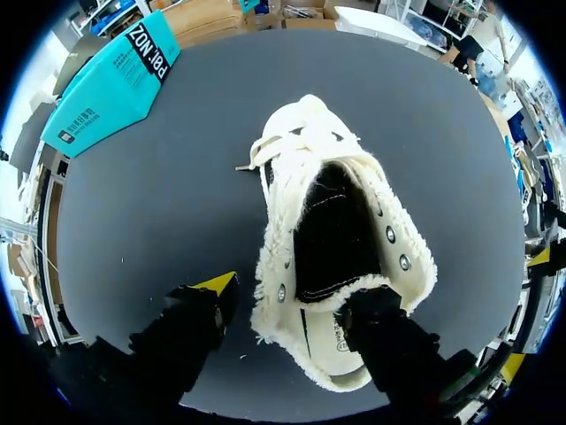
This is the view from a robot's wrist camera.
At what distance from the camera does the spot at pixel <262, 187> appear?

18.1cm

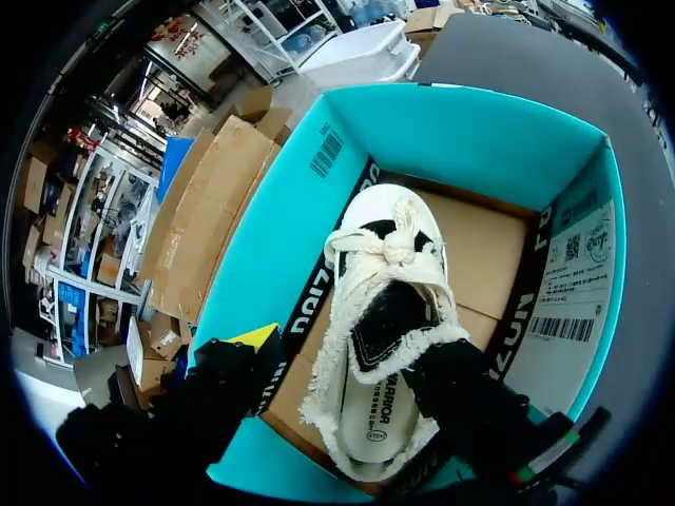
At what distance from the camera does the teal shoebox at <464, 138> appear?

13.1cm

